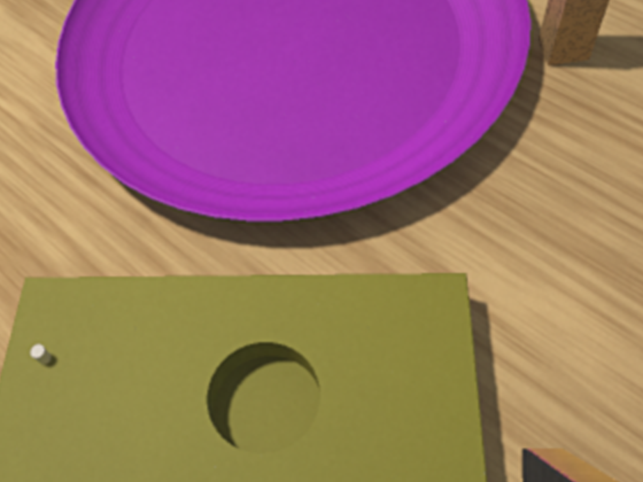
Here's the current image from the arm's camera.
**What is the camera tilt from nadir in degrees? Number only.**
31

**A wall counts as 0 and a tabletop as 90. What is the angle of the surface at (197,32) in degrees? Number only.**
90

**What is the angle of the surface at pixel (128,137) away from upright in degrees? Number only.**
68

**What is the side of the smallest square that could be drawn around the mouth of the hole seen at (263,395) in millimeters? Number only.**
40

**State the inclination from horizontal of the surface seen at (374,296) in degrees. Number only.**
0

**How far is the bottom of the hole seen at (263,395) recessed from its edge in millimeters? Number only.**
14

